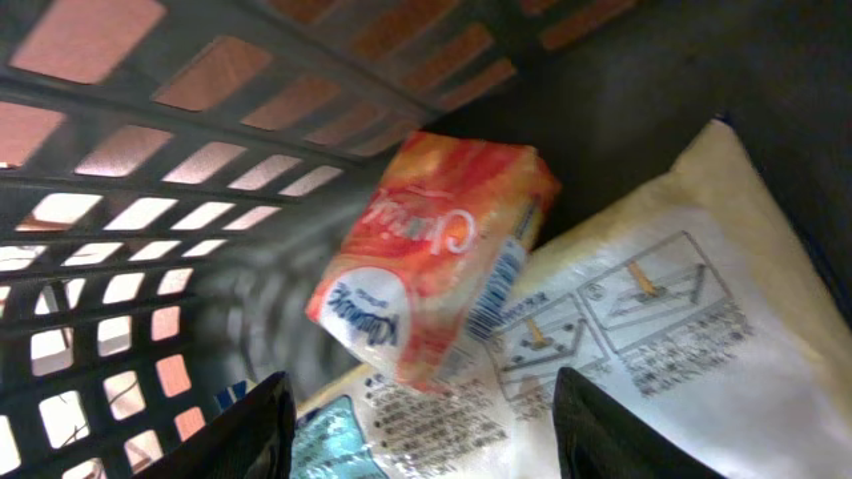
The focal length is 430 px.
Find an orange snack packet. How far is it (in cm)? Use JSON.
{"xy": [421, 273], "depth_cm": 12.1}
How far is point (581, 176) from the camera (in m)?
0.15
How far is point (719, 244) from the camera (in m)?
0.11
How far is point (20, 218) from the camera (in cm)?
11.8
